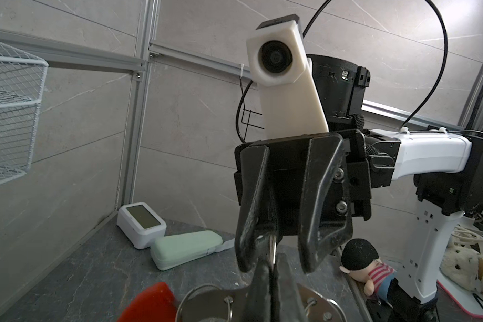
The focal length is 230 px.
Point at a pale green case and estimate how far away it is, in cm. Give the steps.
Position in the image: (178, 249)
Edges: (182, 234), (191, 260)
Span in pixels = √((191 − 182)² + (260 − 234)²) = 28 px
True span ≈ 6.6 cm
Depth = focal length × true span ÷ span in pixels = 230 × 6.6 ÷ 28 = 54.2 cm
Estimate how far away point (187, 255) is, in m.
0.573
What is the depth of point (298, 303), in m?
0.068
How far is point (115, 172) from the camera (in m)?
0.678
